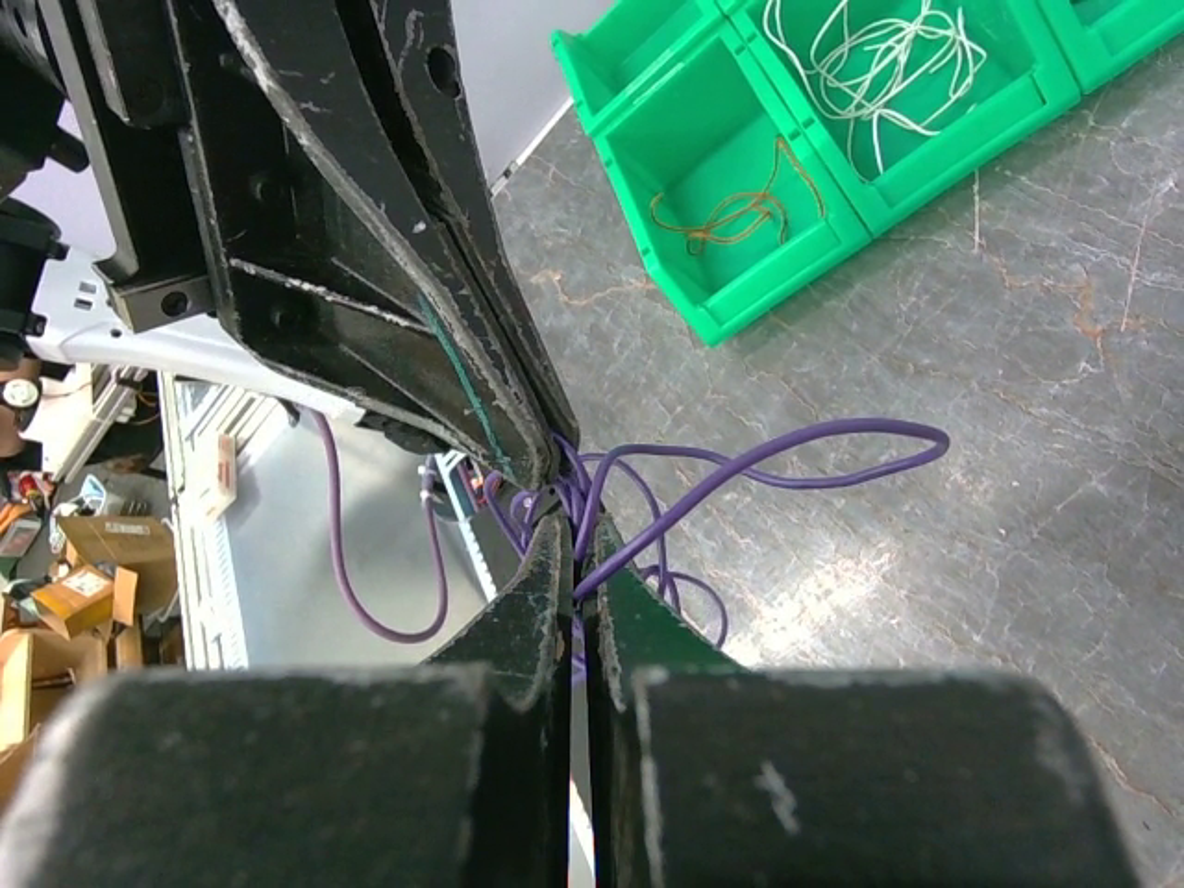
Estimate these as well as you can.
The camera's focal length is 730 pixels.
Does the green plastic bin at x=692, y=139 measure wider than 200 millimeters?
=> No.
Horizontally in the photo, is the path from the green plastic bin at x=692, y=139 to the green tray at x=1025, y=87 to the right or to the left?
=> right
